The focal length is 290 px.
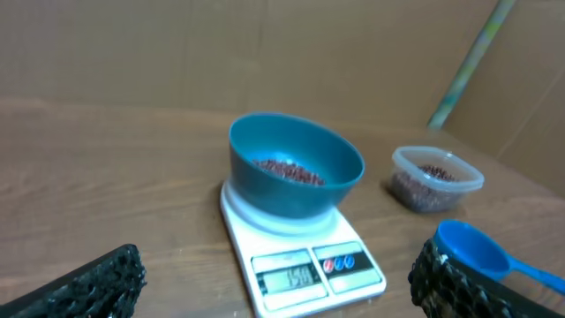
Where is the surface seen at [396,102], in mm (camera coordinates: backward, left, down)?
(-870, -344, -174)

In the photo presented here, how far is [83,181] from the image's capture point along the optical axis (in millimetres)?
344

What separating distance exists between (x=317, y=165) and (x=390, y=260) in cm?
16.0

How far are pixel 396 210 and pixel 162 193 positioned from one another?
36.3 centimetres

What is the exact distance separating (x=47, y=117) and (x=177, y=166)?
0.730 ft

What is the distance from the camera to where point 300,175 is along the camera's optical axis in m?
0.395

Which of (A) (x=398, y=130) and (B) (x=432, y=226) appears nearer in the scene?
(B) (x=432, y=226)

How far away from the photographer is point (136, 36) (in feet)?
1.652

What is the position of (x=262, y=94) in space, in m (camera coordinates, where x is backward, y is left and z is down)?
(-0.668, 0.049, -0.151)

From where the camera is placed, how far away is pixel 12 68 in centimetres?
45.6

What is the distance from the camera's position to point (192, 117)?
0.574 meters

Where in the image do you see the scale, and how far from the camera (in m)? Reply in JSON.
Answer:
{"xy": [300, 264], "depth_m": 0.301}

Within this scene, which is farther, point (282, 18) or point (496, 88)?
point (496, 88)

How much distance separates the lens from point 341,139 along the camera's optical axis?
0.397 meters

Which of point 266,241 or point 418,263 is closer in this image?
point 418,263

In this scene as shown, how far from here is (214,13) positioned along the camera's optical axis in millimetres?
537

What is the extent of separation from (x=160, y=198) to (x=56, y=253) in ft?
0.382

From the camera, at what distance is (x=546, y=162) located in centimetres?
77.5
